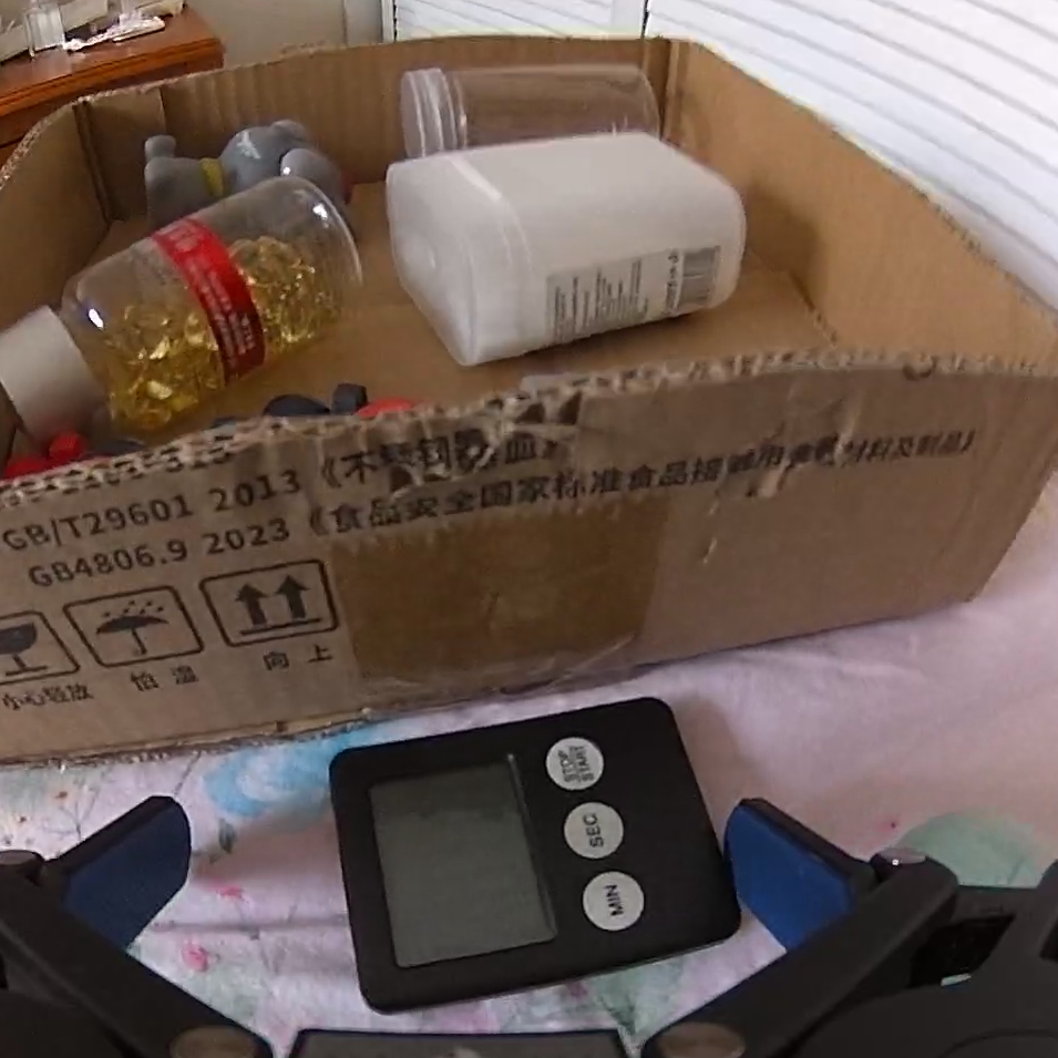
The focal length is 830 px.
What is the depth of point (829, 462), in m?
0.129
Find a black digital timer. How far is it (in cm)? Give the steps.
Pixel: (529, 853)
Endpoints: (344, 885), (710, 822)
Size in the image = sqrt((710 - 344)^2 + (885 - 822)^2) = 371 px
Real size: about 6.8 cm
Distance = focal length * real size / size in the image = 830 * 6.8 / 371 = 15.2 cm
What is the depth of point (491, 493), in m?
0.122
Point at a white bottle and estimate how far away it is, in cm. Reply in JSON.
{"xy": [567, 244], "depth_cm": 18.6}
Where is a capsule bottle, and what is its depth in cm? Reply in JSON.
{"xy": [202, 310], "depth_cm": 17.5}
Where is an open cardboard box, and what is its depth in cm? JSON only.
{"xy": [689, 554], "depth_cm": 14.1}
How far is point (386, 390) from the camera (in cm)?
20.9
